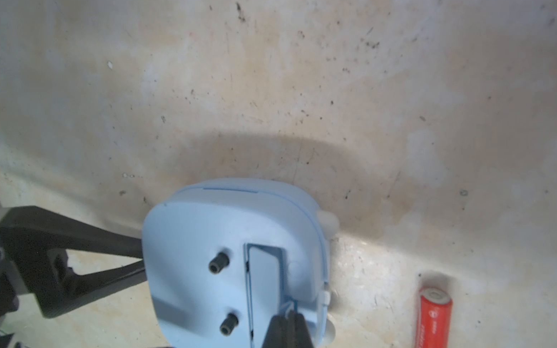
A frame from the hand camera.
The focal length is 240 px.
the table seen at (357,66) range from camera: 10 cm.
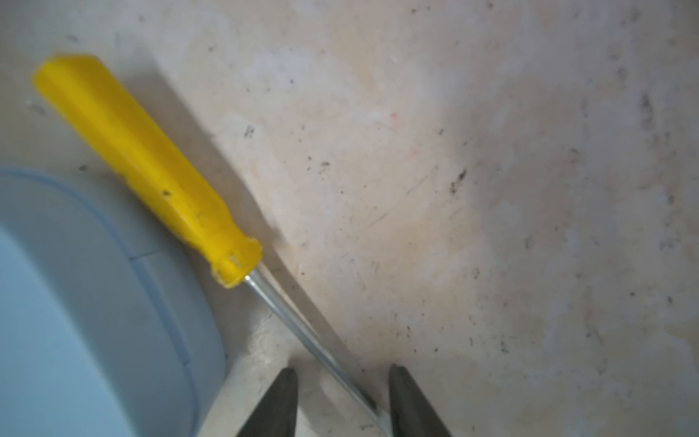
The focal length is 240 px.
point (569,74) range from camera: 8 cm.
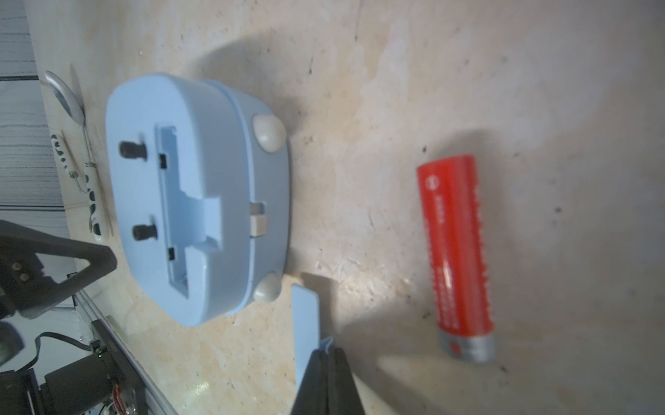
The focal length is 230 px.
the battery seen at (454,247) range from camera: 6 cm.
